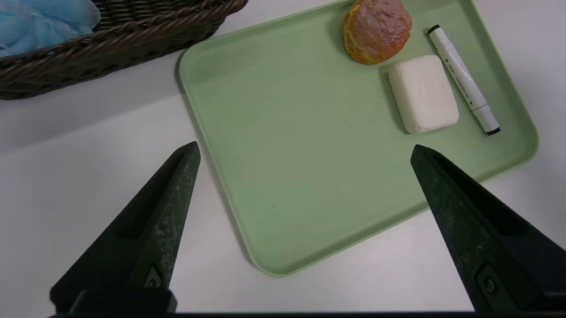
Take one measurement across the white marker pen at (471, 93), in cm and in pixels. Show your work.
Physical span ≈ 15.1 cm
Edges: (432, 27), (495, 133)
Span in pixels = √((495 - 432)² + (133 - 27)²) = 123 px
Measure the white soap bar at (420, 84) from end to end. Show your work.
Physical span ≈ 8.4 cm
Edges: (412, 59), (435, 129)
Span in pixels = √((435 - 412)² + (129 - 59)²) = 74 px
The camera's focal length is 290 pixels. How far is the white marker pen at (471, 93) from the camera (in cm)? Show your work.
Distance from the camera = focal length × physical span / span in pixels = 290 × 15.1 / 123 = 35.6 cm
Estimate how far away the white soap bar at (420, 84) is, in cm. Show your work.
Distance from the camera = focal length × physical span / span in pixels = 290 × 8.4 / 74 = 32.9 cm
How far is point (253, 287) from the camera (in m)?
0.296
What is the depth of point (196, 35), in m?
0.294
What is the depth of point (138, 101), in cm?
31.0
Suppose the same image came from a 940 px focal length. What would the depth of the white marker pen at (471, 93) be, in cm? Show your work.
Distance from the camera = focal length × physical span / span in pixels = 940 × 15.1 / 123 = 115.4 cm
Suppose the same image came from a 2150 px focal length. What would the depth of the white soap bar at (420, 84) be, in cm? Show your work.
Distance from the camera = focal length × physical span / span in pixels = 2150 × 8.4 / 74 = 244.1 cm
